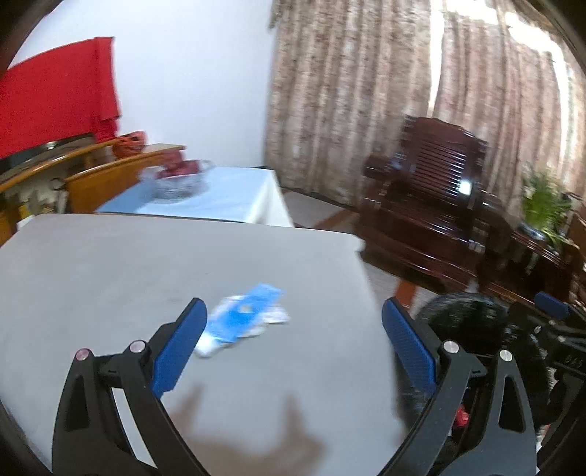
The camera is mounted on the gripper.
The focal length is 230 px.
Relative to the camera, is the spot at (351, 85) farther off than the spot at (160, 209)? True or false?
True.
Quick one: the spot at (325, 374) or the spot at (311, 165), which is farther out from the camera? Reply in plain English.
The more distant is the spot at (311, 165).
What's the depth to the spot at (268, 166)? Reply in plain English.
Its depth is about 2.61m.
How far away from the viewer does the spot at (401, 158) sit? Reply in plain English.
It's roughly 1.51m from the lens.
Please report the distance between the lens and the spot at (475, 289). Reply in plain English.
Maybe 1.15m.
Taking depth into account, what's the distance between the spot at (325, 374) and the spot at (475, 289)? Reply in plain English.
About 1.53m.
